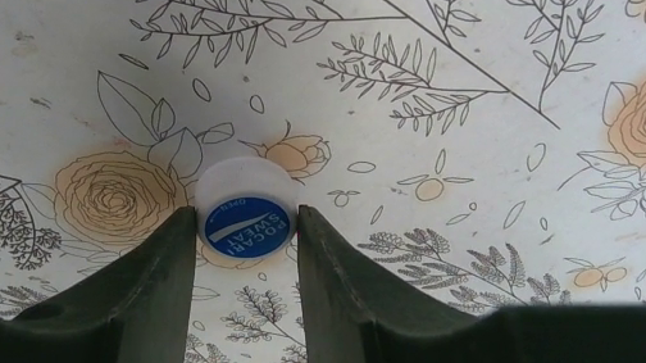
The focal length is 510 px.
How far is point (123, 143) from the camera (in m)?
0.142
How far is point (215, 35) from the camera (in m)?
0.125
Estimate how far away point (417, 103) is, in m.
0.141
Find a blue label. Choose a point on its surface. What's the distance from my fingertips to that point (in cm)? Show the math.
Where the fingertips would meet: pixel (247, 218), depth ≈ 14.9 cm
Blue label: pixel (246, 227), depth ≈ 14.1 cm
Forward = object depth − fingertip depth = 14.1 − 14.9 = -0.8 cm
Right of the fingertips ≈ 0.0 cm
Down from the fingertips ≈ 0.2 cm
Total distance = √(forward² + right² + down²) = √((-0.8)² + 0.0² + 0.2²) = 0.8 cm
